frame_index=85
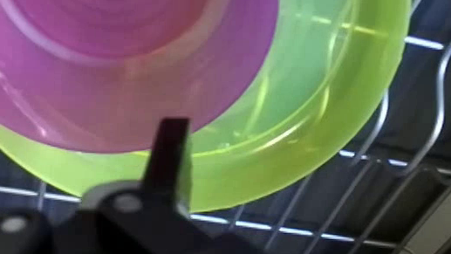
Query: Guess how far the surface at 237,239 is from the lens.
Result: 0.10 m
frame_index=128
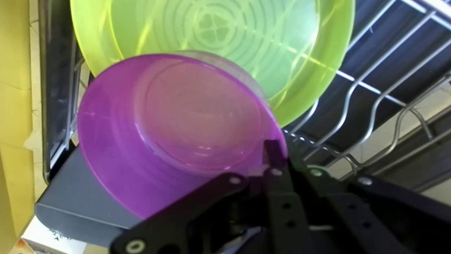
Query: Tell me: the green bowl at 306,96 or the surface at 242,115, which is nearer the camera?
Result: The surface at 242,115
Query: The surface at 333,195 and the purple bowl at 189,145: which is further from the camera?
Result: The purple bowl at 189,145
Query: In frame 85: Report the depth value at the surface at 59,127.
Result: 0.26 m
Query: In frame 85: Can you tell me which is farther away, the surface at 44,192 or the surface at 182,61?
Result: The surface at 44,192
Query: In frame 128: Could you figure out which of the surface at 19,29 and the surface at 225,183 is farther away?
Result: The surface at 19,29
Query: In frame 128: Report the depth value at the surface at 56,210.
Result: 0.29 m
